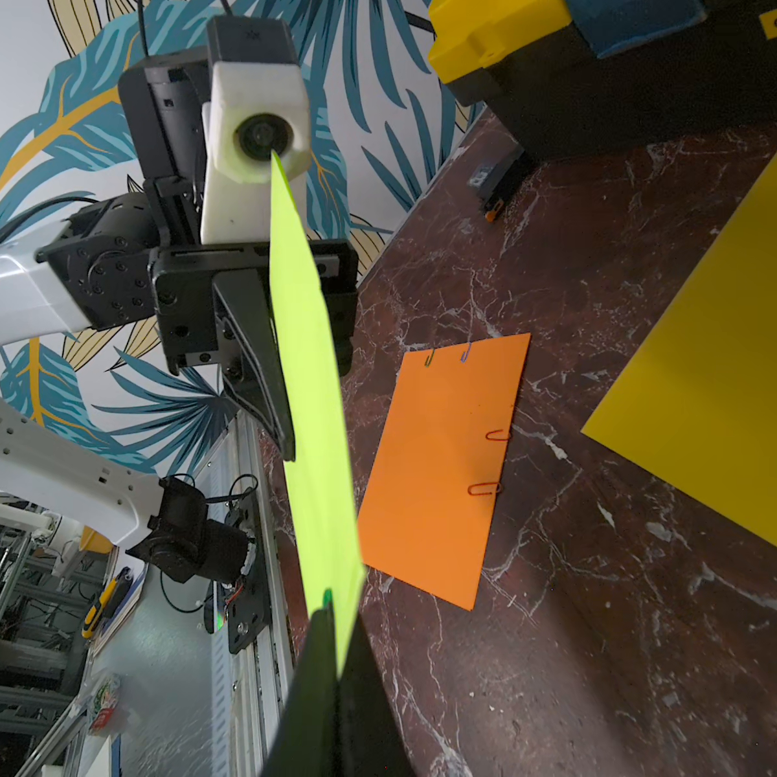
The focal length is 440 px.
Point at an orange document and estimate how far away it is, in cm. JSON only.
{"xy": [427, 511], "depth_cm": 37.4}
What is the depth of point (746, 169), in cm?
28.7
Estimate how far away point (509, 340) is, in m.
0.384
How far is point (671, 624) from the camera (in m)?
0.222
